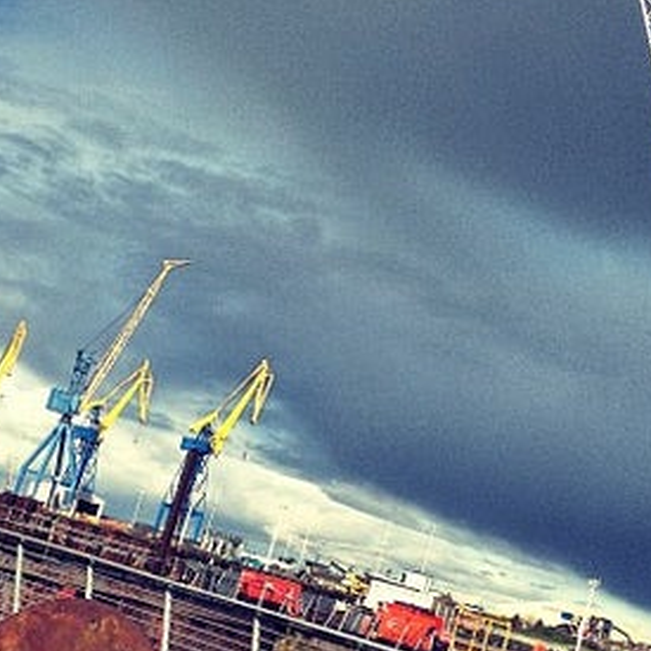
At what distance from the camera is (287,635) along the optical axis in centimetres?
1215

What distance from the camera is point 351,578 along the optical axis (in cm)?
7906

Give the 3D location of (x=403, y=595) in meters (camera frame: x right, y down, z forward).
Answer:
(5.32, 18.31, 69.09)

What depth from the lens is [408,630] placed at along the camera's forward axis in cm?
4121

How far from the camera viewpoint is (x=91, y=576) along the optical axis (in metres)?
13.1

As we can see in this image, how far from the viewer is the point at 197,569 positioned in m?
61.1

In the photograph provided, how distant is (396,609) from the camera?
42932mm

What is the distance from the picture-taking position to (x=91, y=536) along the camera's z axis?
55.3m

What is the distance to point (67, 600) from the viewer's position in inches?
204

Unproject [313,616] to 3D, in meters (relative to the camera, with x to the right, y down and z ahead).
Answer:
(-0.47, 13.22, 46.66)

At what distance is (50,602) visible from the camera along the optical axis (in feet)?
17.1

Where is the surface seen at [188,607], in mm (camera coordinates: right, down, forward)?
(-1673, 3518, 13005)
